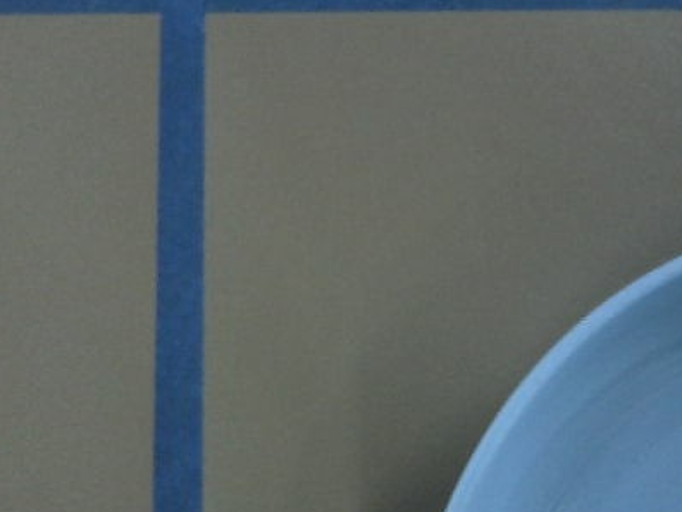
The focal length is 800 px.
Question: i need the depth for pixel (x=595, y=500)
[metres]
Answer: 0.159 metres

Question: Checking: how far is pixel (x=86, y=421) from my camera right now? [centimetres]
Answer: 16.5 centimetres

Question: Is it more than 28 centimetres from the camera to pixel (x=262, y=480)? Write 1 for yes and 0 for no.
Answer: 0

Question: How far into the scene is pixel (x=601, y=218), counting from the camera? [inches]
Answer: 7.0 inches

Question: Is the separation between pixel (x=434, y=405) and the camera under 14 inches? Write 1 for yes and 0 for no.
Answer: 1

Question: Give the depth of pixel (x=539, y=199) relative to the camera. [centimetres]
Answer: 17.8 centimetres

